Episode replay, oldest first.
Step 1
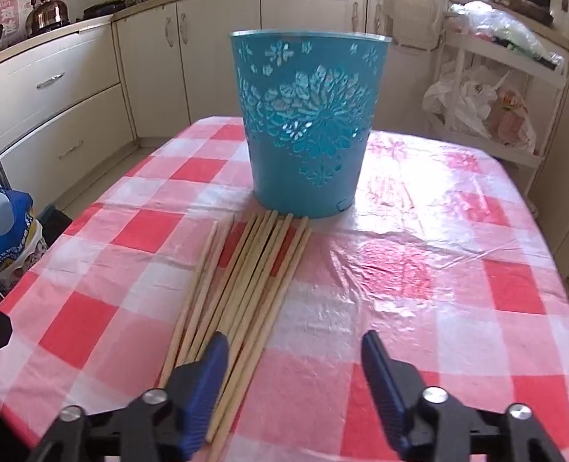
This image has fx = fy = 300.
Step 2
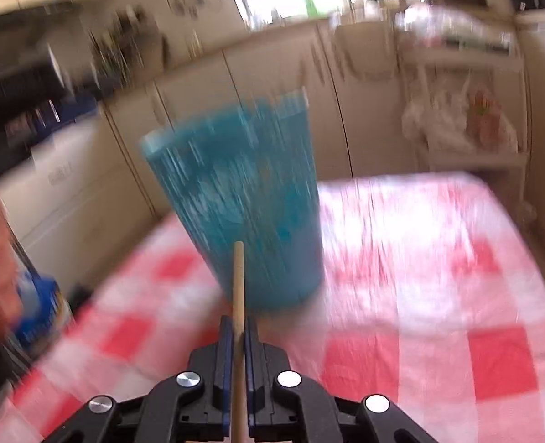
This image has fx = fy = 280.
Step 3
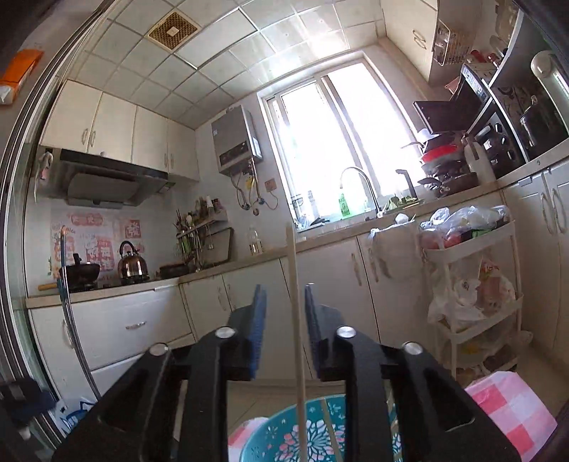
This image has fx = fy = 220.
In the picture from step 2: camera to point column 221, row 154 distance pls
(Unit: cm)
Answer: 15.3
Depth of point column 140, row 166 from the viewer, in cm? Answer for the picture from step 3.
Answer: 124.3
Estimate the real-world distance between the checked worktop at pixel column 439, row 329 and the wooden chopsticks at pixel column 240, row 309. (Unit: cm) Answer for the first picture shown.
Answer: 13.5
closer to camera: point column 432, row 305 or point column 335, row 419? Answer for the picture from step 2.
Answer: point column 335, row 419
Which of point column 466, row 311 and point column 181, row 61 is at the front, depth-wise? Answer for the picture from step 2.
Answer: point column 466, row 311
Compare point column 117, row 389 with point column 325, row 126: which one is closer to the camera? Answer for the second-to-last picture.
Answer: point column 117, row 389
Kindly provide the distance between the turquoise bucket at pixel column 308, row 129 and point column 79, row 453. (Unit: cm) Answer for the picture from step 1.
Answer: 22.1
